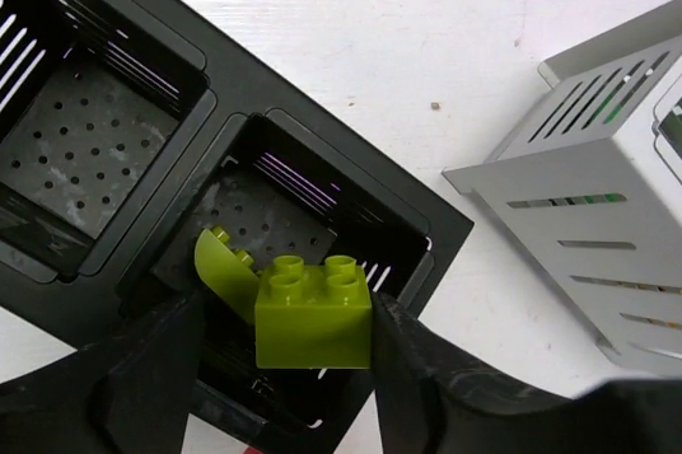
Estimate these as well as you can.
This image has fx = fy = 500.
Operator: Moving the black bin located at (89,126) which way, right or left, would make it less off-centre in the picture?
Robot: Right
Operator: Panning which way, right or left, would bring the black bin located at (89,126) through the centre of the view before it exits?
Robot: Left
